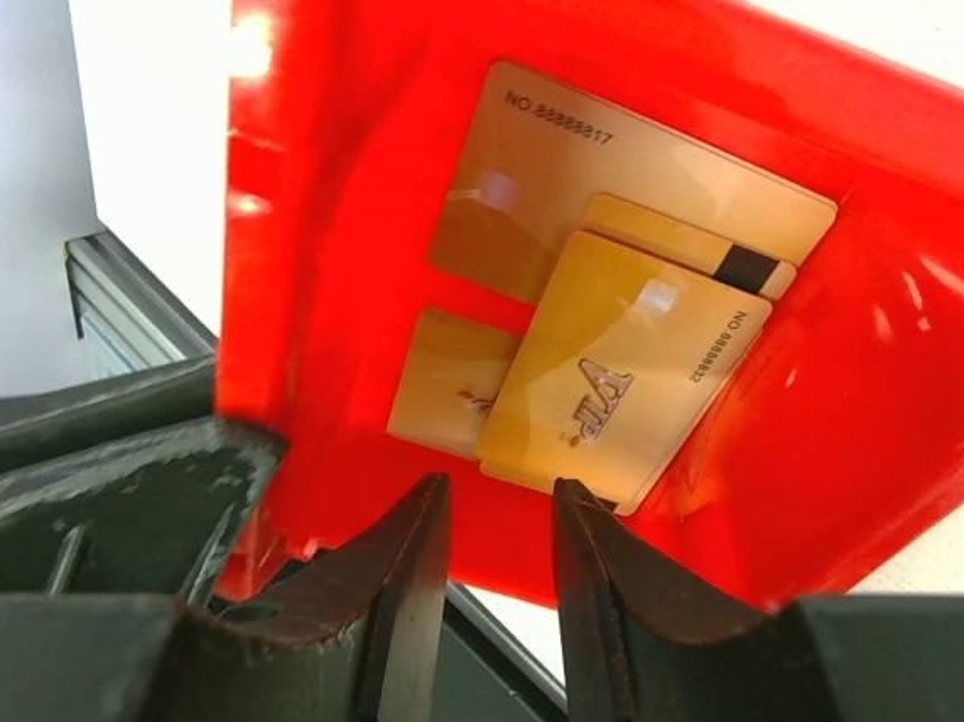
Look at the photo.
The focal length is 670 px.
Is the claim 'the red plastic bin at (897, 380) is not on the left side of the photo' correct?
yes
Where would you grab the gold credit card at (635, 338), its left or right side, to pull it in toward the middle of the image?
left
Pushing it away from the image centre, which direction does the red plastic bin at (897, 380) go: left or right?
right
